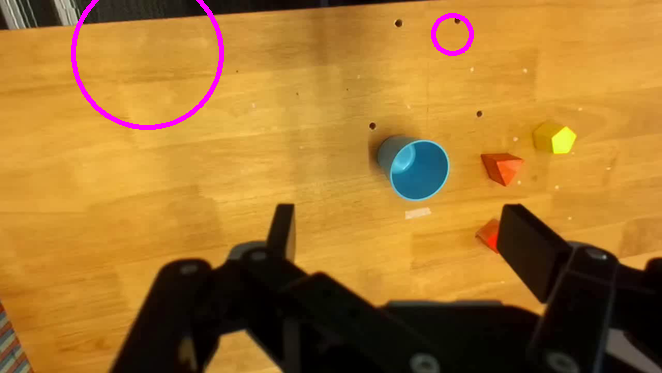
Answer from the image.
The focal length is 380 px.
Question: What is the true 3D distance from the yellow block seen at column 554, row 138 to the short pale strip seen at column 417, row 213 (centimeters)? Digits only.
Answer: 21.6

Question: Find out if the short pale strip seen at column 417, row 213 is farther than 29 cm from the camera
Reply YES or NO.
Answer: YES

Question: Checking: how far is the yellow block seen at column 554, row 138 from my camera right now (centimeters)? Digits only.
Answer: 53.2

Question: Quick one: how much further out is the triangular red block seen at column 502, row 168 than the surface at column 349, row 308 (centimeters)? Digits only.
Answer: 44.1

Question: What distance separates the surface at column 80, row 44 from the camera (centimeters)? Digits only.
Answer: 42.9

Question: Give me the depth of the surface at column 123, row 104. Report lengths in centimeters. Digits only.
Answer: 45.4

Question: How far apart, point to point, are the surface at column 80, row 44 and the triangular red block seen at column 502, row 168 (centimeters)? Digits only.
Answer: 54.7

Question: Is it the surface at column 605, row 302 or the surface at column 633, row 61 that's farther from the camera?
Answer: surface at column 633, row 61

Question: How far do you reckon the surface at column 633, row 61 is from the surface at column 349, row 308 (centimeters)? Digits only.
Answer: 67.3

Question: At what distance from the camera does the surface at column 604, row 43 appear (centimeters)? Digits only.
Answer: 53.8

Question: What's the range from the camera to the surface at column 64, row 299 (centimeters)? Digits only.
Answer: 51.1

